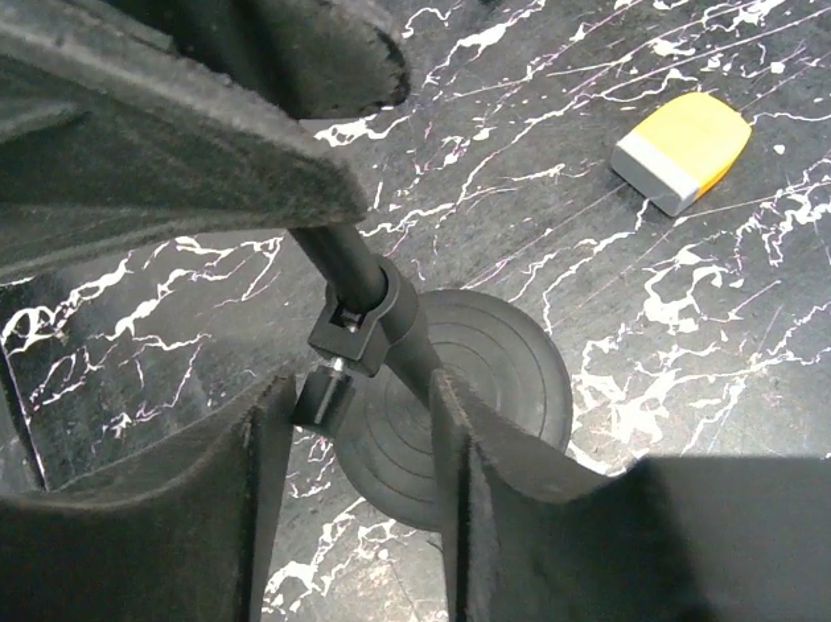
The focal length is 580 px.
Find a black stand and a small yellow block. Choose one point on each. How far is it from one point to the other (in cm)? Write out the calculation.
Black stand: at (452, 330), depth ≈ 28.5 cm
Small yellow block: at (674, 156), depth ≈ 26.6 cm
Offset in the image plane ≈ 13.1 cm
Depth offset = 28.5 - 26.6 = 1.9 cm
Total distance = √(offset in the image plane² + depth offset²) = √(13.1² + 1.9²) = 13.2 cm
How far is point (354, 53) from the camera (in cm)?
7.6
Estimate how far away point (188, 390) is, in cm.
30.7
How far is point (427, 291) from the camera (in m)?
0.30
